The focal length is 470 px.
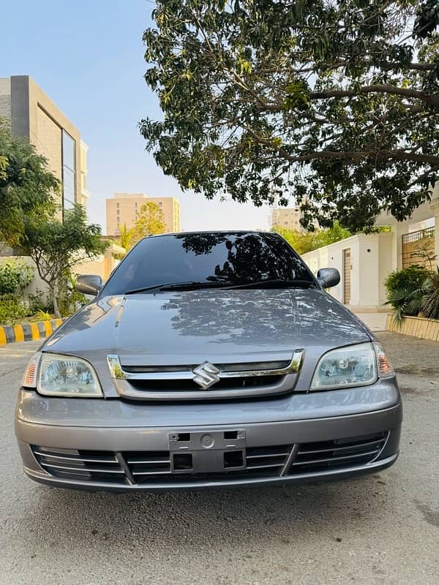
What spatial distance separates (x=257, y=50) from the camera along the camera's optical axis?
7.35 meters

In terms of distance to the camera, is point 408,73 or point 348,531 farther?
point 408,73

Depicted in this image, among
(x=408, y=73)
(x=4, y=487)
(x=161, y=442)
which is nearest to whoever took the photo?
(x=161, y=442)

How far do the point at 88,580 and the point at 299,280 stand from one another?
2059mm

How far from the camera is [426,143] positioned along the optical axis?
880 centimetres

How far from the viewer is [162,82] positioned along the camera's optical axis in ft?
22.1

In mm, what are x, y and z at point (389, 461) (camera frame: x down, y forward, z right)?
(714, 2008, 720)

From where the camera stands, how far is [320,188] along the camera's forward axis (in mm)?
9984

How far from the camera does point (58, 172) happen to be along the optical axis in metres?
28.6

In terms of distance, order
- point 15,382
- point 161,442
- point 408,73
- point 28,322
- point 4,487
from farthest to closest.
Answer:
point 28,322 → point 408,73 → point 15,382 → point 4,487 → point 161,442

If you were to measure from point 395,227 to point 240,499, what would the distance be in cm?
1631

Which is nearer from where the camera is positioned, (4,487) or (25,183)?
(4,487)

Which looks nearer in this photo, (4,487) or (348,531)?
(348,531)

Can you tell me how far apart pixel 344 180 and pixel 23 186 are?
6128 millimetres

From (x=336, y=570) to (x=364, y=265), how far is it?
17.3 m

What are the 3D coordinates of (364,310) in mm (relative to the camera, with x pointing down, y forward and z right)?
(652, 17266, 5284)

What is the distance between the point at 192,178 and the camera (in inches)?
302

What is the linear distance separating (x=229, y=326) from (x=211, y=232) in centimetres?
163

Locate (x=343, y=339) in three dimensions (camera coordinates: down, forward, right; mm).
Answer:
(209, 2102, 549)

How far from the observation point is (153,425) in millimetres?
1796

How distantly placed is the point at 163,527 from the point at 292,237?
161 ft

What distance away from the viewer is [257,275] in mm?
3145

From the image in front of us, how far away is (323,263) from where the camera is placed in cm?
2658
